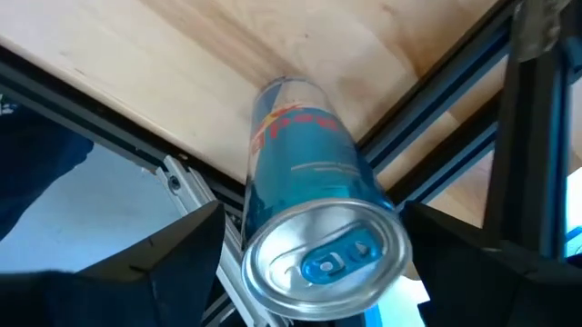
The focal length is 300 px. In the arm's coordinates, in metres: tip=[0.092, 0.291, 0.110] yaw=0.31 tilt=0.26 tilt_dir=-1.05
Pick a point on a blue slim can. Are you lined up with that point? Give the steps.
Blue slim can: at (326, 259)
Going straight down, the gripper lands at: (318, 213)
Offset right in the image ≈ -0.003 m
Offset up in the image ≈ 0.008 m, after correcting for the viewing angle (in raw pixels, the point is below the landing spot)
Image right, in the arm's axes = (cos(yaw), sin(yaw)) = (cos(0.31), sin(0.31)) = (0.952, 0.305)
Image up, in the arm's axes = (-sin(yaw), cos(yaw)) = (-0.305, 0.952)
Move = offset right × image right + offset up × image up = -0.003 × (0.952, 0.305) + 0.008 × (-0.305, 0.952) = (-0.005, 0.007) m
Goal = tip + move = (0.092, 0.291) + (-0.005, 0.007) = (0.087, 0.298) m
Distance to move = √((-0.005)² + 0.007²) = 0.009 m
Lined up (within 0.02 m)? 0.009 < 0.02, so yes
